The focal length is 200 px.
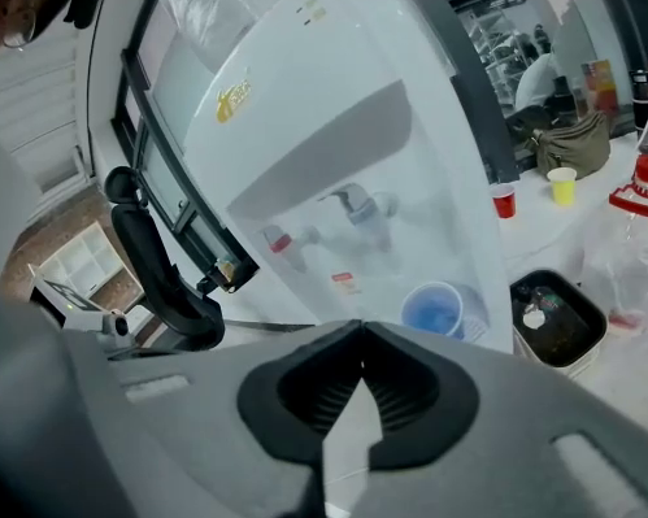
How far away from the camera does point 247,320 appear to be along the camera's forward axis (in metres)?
1.487

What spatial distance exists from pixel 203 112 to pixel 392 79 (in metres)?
0.192

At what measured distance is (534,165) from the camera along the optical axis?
1.237 ft

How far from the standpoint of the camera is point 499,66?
32.3 centimetres

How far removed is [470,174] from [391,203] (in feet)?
0.264

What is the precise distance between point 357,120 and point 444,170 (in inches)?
2.93

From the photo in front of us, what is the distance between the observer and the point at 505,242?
388 millimetres

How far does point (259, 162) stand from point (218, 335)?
0.976m

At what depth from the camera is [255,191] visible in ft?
0.695

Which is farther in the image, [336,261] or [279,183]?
[336,261]

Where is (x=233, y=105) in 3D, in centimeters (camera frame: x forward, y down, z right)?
(14.1, -13.3, -8.8)

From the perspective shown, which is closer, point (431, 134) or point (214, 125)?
point (431, 134)

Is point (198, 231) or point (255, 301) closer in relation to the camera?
point (255, 301)

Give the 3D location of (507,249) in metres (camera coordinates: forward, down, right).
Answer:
(0.392, -0.006, 0.486)

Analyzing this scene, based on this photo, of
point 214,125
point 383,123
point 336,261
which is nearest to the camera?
point 383,123

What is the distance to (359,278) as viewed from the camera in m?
0.268

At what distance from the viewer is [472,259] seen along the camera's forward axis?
150 mm

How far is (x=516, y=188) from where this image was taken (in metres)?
0.414

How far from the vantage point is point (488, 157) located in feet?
1.521

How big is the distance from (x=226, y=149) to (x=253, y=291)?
1.080m

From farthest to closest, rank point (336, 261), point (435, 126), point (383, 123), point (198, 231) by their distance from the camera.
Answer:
point (198, 231), point (336, 261), point (383, 123), point (435, 126)

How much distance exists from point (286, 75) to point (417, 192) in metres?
0.145

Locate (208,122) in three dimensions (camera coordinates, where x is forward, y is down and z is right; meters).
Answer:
(0.166, -0.135, -0.127)
